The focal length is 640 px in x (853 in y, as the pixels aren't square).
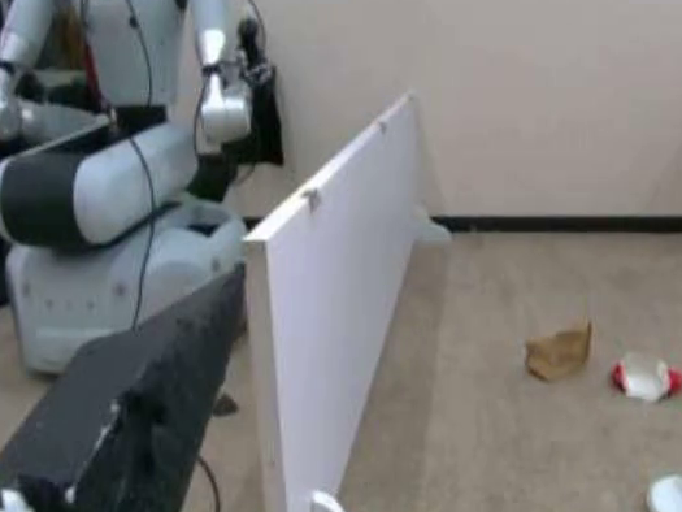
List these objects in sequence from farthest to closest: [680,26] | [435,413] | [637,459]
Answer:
[680,26] > [435,413] > [637,459]

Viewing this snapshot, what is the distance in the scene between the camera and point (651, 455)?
3.650ft

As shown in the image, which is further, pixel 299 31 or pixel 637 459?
pixel 299 31

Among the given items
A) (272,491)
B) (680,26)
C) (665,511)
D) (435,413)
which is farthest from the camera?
(680,26)

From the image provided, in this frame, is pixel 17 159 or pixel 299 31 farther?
pixel 299 31

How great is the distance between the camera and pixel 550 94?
7.535 ft

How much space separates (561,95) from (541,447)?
139.6 centimetres

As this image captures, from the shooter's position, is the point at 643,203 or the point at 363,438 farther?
the point at 643,203

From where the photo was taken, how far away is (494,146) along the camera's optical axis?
236.9cm

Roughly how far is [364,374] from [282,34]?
4.672 ft

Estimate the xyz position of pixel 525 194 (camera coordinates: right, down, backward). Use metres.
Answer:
(0.710, -0.179, -2.375)

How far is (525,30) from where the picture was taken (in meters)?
2.275

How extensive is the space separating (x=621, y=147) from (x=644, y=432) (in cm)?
131.2

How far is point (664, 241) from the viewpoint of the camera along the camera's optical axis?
218.9cm

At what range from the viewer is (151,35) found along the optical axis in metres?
1.686

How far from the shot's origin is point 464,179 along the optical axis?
2413mm

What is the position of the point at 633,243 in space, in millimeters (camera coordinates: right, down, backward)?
(1075, -38, -2210)

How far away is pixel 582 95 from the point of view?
7.459 ft

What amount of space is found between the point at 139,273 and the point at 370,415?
589 millimetres

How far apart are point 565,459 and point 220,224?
104.5cm

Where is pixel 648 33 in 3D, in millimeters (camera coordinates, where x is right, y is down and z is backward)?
(1115, -610, -2191)

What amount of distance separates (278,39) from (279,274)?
71.23 inches

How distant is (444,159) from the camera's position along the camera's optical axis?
241.4 cm
